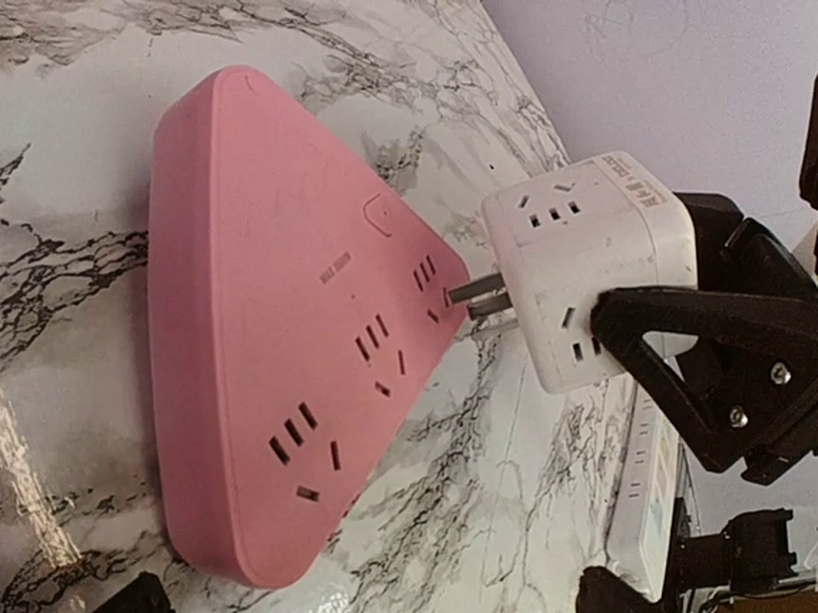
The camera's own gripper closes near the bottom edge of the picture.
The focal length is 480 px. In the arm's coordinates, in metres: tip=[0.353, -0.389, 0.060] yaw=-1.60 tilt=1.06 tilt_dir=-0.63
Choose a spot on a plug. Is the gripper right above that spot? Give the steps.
Plug: pixel (590, 228)
Spot straight below the gripper: (248, 584)
Error right in the image ≈ 0.039 m
Error up in the image ≈ 0.089 m
Image right, in the arm's axes = (cos(yaw), sin(yaw)) = (cos(-1.60), sin(-1.60)) = (-0.029, -1.000)
Image up, in the arm's axes = (-sin(yaw), cos(yaw)) = (1.000, -0.029)
Move = error right × image right + error up × image up = 0.039 × (-0.029, -1.000) + 0.089 × (1.000, -0.029) = (0.088, -0.042) m
New position = tip + move = (0.353, -0.389) + (0.088, -0.042) = (0.441, -0.431) m
Distance to move = √(0.088² + (-0.042)²) = 0.098 m
Lined up (within 0.02 m)? 0.098 ≥ 0.02, so no
